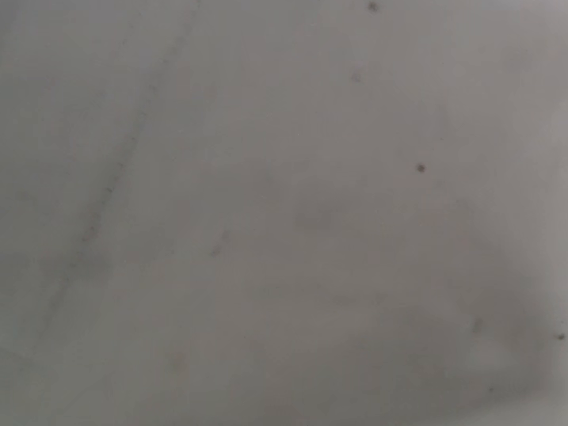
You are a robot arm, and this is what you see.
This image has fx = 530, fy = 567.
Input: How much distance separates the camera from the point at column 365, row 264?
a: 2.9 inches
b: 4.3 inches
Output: b: 4.3 inches
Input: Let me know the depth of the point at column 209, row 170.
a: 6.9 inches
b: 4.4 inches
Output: b: 4.4 inches
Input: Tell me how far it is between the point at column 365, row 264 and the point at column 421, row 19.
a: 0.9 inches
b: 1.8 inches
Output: b: 1.8 inches
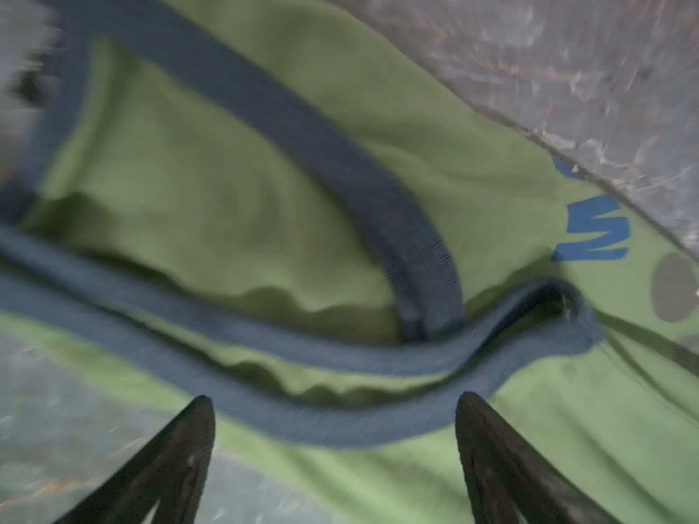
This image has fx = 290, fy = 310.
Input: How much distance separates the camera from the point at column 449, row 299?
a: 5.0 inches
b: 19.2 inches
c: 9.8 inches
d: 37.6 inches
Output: a: 5.0 inches
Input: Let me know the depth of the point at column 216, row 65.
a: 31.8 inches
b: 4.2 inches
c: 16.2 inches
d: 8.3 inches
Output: b: 4.2 inches
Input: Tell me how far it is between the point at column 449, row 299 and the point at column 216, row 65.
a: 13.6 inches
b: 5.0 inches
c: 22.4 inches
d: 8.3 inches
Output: b: 5.0 inches
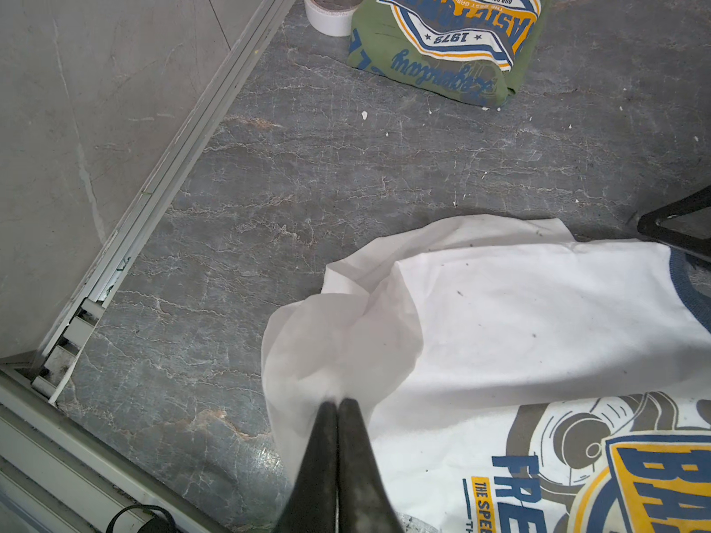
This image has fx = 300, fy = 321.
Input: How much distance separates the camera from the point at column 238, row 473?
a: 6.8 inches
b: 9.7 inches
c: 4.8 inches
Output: b: 9.7 inches
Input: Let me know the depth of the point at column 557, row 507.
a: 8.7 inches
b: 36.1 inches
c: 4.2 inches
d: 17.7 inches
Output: a: 8.7 inches
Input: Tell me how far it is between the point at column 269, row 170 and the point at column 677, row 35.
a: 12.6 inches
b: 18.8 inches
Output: b: 18.8 inches
